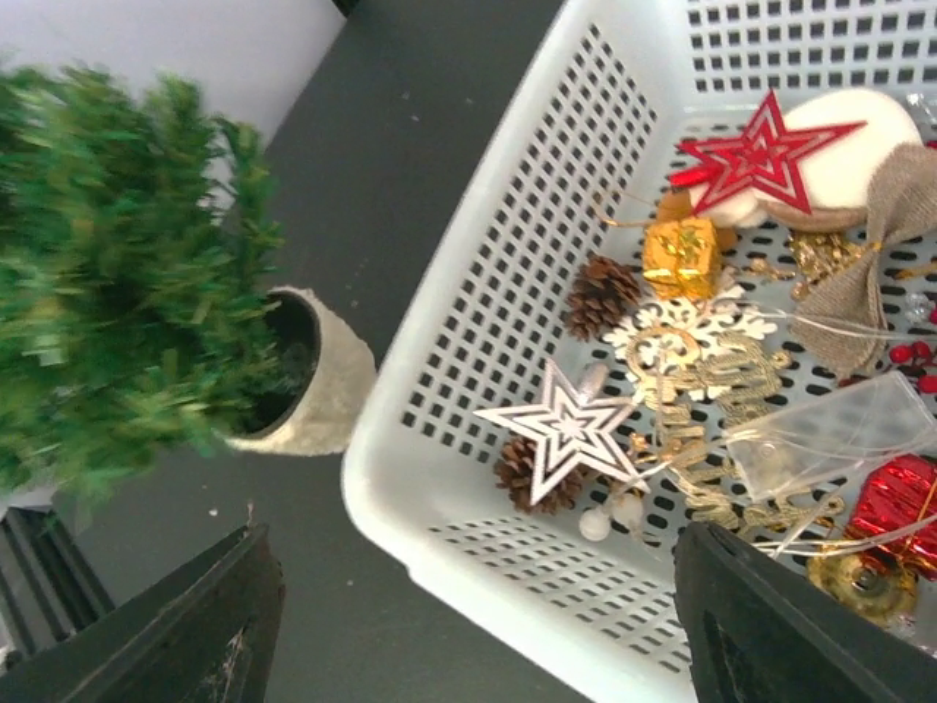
Input: Which side of the frame, left or right, would you cut away to lose the red star at (760,151) while keeping the tree?
Output: right
Input: In a y-up frame laid over the photo, is the y component of the offset vector from the tree toward the white star at (570,425) negative or positive?
Output: negative
Input: Which side edge of the image, left or right, would the red star at (760,151) reach first if pushed sideways along the shortest route out?
Output: right
Input: Taking horizontal pixel position as a number rising toward the right, does the tree score lower than the white star at (570,425)?
Output: yes
